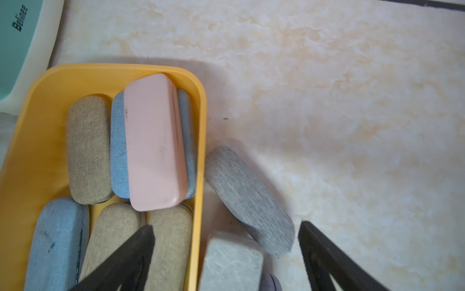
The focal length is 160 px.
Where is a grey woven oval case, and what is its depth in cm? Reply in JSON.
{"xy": [244, 195], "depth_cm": 22.7}
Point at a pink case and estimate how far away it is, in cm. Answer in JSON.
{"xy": [157, 172], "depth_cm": 20.1}
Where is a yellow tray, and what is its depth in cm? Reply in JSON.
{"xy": [34, 182], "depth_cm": 22.8}
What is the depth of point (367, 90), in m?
0.30
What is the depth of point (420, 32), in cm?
33.5
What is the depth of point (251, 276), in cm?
18.7
